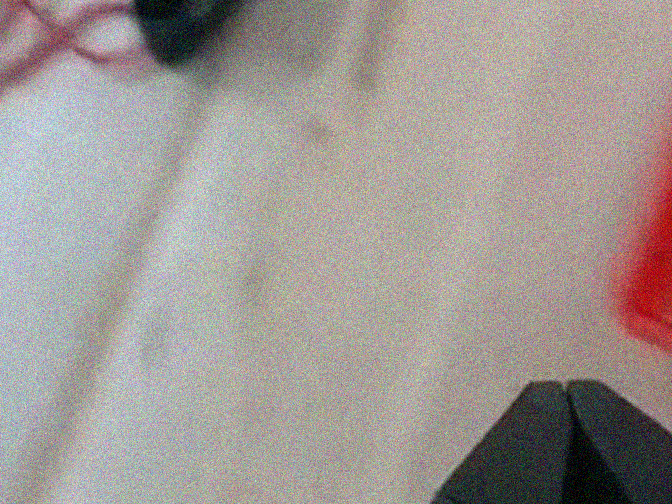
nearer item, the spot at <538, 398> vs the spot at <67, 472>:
The spot at <538, 398>.
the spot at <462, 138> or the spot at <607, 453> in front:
The spot at <607, 453>.
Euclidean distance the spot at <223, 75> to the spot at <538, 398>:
20 centimeters.
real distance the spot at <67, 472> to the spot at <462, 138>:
14 centimeters.
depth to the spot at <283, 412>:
24 centimeters.
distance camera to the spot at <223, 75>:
27 centimeters.
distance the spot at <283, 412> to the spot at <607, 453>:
17 centimeters.
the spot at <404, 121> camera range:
26 centimeters.
